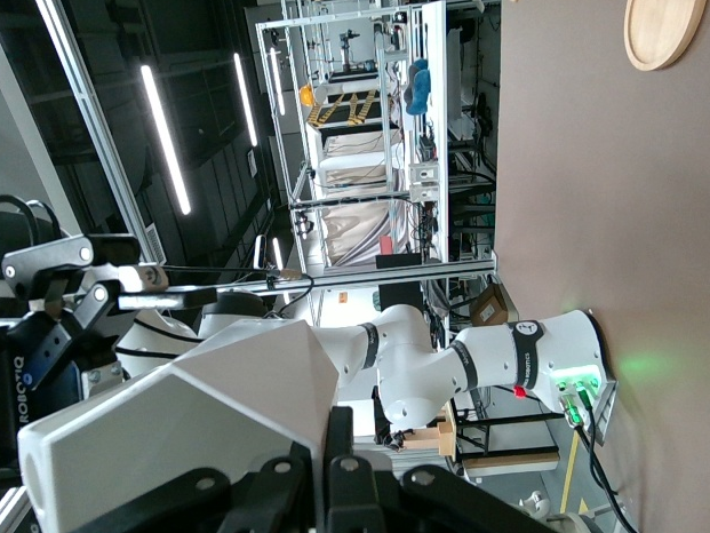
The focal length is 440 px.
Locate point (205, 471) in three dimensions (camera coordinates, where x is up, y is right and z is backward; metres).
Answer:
(-0.052, -0.038, -0.111)

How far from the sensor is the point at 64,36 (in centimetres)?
112.7

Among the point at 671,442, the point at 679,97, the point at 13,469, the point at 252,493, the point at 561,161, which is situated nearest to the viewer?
the point at 252,493

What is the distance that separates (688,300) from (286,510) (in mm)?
640

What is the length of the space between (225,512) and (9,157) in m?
2.821

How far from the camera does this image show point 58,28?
1118 millimetres

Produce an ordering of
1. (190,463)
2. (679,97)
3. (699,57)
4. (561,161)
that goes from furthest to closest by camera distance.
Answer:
(561,161)
(679,97)
(699,57)
(190,463)

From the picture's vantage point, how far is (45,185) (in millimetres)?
2321

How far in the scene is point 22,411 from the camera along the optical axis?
27.9cm

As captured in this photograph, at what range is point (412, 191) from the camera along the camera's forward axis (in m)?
2.765

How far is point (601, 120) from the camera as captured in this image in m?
0.726

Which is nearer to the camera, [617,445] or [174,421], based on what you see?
[174,421]

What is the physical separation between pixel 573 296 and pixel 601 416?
0.783 feet

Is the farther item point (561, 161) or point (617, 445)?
point (561, 161)

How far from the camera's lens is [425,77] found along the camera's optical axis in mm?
2493

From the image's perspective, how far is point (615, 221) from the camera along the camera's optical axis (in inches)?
28.27

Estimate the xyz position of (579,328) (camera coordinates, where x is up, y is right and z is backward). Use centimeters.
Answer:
(-11.7, 42.0, -82.4)

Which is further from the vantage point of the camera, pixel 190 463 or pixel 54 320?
pixel 54 320

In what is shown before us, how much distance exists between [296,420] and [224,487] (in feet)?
0.115

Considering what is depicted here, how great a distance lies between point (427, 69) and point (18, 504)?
8.255 feet

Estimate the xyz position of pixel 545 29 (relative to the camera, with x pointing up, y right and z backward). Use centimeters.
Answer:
(48.9, 39.3, -90.4)

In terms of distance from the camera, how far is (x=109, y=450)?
0.485 ft

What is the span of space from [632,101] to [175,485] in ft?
2.455
